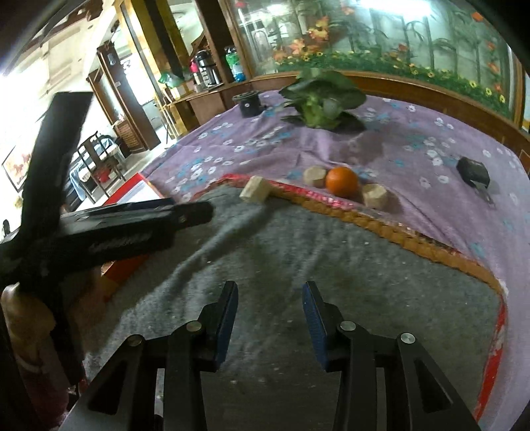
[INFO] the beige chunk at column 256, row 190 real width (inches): 1
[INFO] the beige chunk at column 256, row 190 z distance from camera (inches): 8
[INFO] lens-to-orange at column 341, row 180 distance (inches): 8
